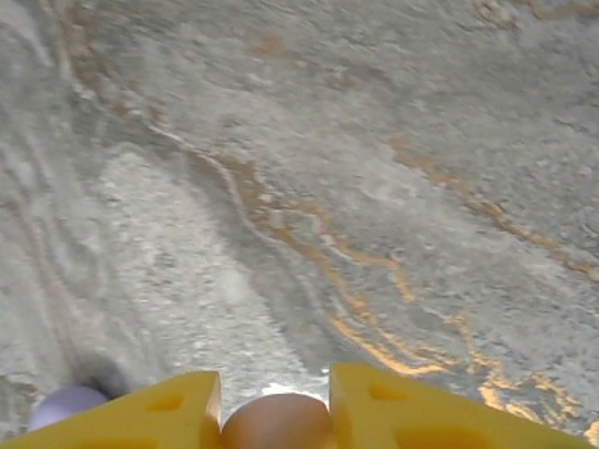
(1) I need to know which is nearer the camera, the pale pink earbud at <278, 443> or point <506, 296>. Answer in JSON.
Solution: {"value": "pale pink earbud at <278, 443>"}
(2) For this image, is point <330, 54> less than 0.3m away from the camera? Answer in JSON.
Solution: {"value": true}
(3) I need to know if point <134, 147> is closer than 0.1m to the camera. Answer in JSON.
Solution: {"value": false}
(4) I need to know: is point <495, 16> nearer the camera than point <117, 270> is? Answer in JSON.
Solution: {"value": true}
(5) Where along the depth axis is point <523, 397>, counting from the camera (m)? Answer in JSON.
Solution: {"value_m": 0.150}
